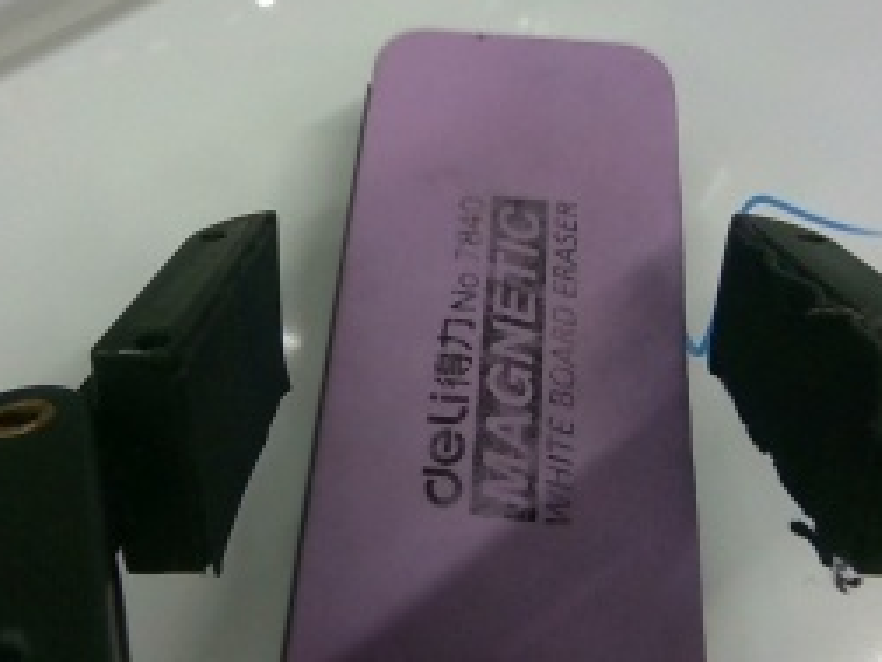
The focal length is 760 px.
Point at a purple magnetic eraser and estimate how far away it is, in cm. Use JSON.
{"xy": [498, 537], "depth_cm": 8.4}
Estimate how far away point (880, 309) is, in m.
0.07
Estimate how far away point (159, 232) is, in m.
0.15
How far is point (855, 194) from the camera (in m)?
0.15
